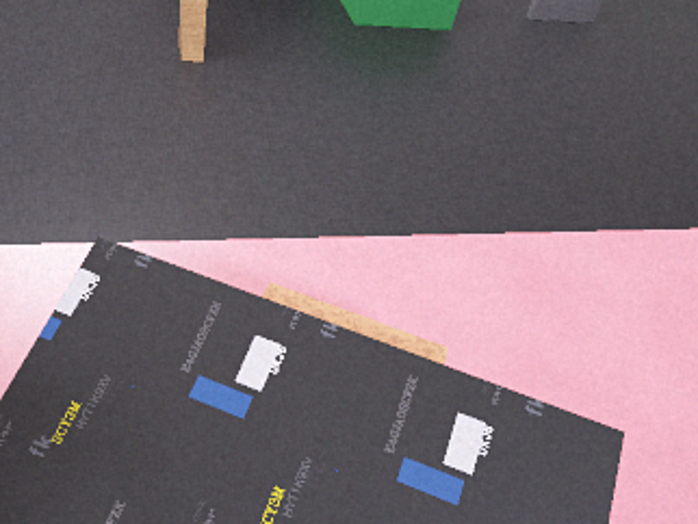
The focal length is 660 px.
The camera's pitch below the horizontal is 42 deg.
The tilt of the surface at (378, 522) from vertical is 69 deg.
